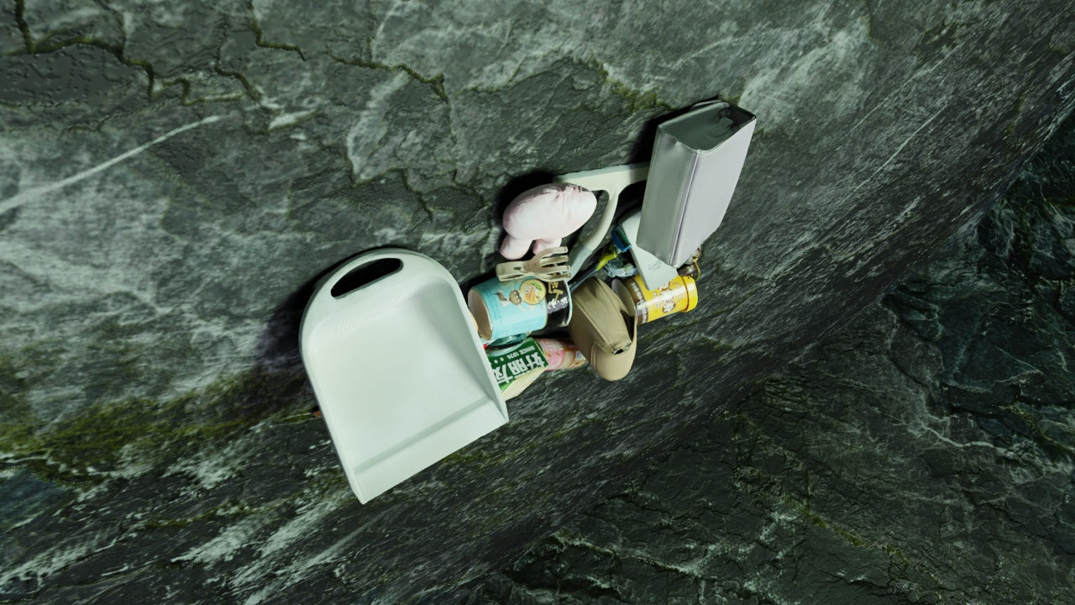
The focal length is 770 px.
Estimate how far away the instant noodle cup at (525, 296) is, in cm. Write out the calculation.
Endpoints: (467, 305), (569, 275)
Real size ≈ 15.0 cm
Size in pixels = √((569 − 467)² + (305 − 275)²) = 106 px
Depth = focal length × real size / size in pixels = 770 × 15.0 / 106 = 109.0 cm
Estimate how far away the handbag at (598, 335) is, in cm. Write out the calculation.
Endpoints: (602, 281), (602, 378)
Real size ≈ 16.3 cm
Size in pixels = 378 − 281 = 97 px
Depth = focal length × real size / size in pixels = 770 × 16.3 / 97 = 129.4 cm
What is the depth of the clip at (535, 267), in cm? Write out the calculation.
Endpoints: (495, 269), (567, 261)
Real size ≈ 9.9 cm
Size in pixels = √((567 − 495)² + (269 − 261)²) = 72 px
Depth = focal length × real size / size in pixels = 770 × 9.9 / 72 = 105.9 cm
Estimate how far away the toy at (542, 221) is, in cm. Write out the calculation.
Endpoints: (503, 239), (596, 205)
Real size ≈ 12.8 cm
Size in pixels = √((596 − 503)² + (239 − 205)²) = 99 px
Depth = focal length × real size / size in pixels = 770 × 12.8 / 99 = 99.6 cm
